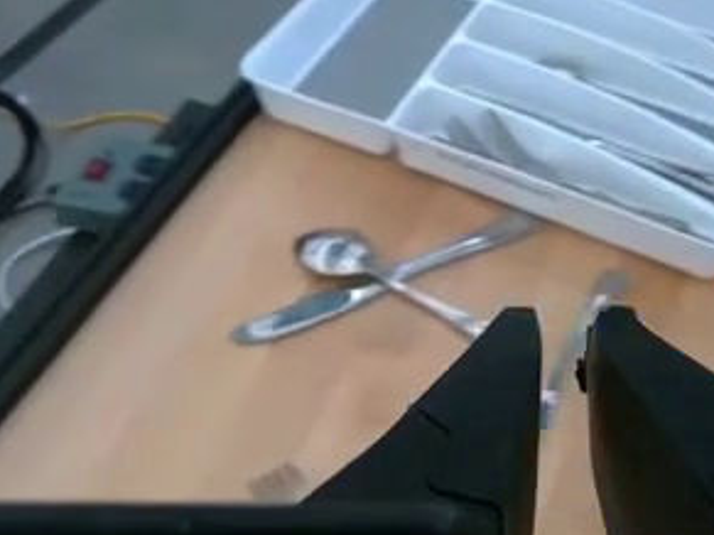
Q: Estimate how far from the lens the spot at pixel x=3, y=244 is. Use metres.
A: Depth: 1.675 m.
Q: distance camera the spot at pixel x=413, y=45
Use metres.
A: 0.668 m from the camera.
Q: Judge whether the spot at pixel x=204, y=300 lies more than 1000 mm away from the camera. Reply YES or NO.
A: NO.
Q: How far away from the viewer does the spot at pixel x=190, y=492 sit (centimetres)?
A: The camera is 45.9 cm from the spot at pixel x=190, y=492.
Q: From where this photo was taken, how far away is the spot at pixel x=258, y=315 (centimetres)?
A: Estimated at 52.4 cm.
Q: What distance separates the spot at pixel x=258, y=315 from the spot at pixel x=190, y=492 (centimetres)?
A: 11.5 cm or so.
